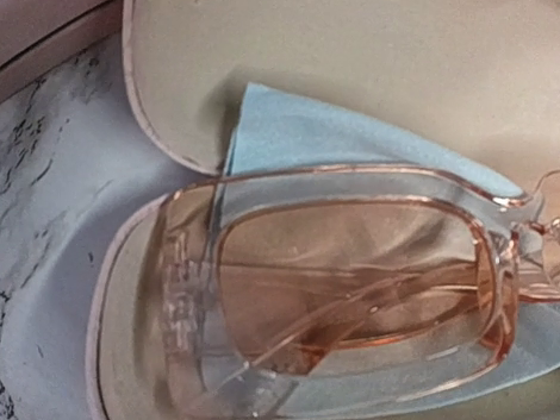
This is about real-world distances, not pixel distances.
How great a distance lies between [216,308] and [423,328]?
0.04 m

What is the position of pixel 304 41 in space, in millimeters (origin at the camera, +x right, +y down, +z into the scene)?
(4, -33, 73)

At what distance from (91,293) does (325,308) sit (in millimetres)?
55

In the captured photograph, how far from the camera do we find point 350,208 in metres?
0.07

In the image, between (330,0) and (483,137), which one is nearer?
(330,0)

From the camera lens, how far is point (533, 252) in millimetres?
74

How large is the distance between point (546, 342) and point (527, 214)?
28 mm

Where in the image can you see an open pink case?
[137,415]

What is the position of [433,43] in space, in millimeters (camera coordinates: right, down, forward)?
(31, -35, 75)

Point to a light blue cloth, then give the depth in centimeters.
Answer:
(305, 131), 7.2 centimeters

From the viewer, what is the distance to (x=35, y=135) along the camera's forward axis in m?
0.08

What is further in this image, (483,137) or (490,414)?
(483,137)

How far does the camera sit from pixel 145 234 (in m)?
0.07

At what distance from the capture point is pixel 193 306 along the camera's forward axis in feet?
0.23

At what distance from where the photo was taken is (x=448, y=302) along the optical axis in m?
0.07

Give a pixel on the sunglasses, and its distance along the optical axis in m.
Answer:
(375, 284), 0.075 m

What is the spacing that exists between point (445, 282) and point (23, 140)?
100mm

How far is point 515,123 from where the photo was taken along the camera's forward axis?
0.09m

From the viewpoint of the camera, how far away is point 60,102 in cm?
8.5
